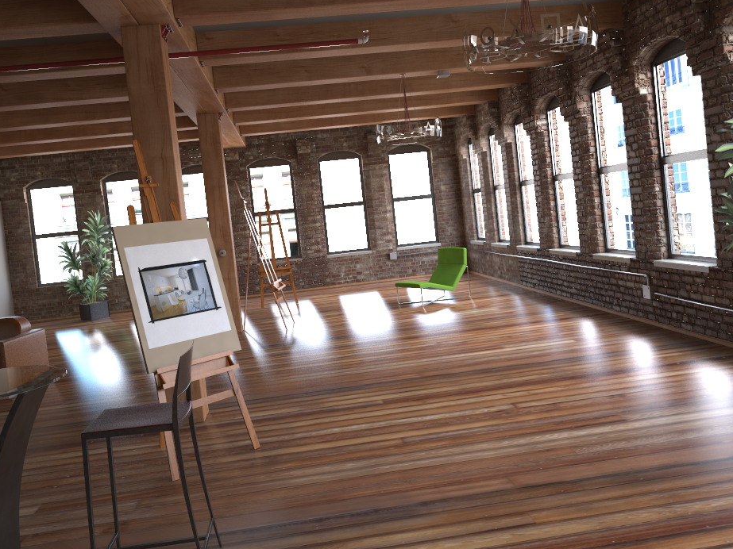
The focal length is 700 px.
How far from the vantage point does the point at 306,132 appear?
47.5 ft

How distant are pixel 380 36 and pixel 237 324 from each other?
4690 millimetres

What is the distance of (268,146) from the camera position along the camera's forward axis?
14.4 meters

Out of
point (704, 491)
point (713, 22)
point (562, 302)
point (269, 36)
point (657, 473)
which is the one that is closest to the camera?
point (704, 491)

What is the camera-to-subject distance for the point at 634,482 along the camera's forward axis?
3.58 metres

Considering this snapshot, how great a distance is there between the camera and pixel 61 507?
13.3 feet

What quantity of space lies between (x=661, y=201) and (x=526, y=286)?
4319 mm

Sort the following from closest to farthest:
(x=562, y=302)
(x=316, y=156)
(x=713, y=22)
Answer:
(x=713, y=22), (x=562, y=302), (x=316, y=156)

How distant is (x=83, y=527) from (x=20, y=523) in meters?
0.44

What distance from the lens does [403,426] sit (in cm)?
488

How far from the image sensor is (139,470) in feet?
14.9

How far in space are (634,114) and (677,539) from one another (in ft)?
17.4

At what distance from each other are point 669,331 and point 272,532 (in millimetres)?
5031

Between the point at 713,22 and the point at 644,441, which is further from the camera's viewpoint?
the point at 713,22

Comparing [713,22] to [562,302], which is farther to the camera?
[562,302]

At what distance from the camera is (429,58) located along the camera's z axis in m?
8.42

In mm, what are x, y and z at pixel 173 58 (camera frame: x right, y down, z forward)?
(-1696, -1901, 6086)

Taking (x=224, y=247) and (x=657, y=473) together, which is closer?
(x=657, y=473)

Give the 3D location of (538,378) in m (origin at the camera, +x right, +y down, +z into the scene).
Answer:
(1.40, 0.84, 5.78)

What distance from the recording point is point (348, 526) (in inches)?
135

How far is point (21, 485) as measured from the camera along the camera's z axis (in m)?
4.50

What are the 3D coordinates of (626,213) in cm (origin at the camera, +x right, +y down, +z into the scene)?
(299, -71, 809)

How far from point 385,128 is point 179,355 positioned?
460cm
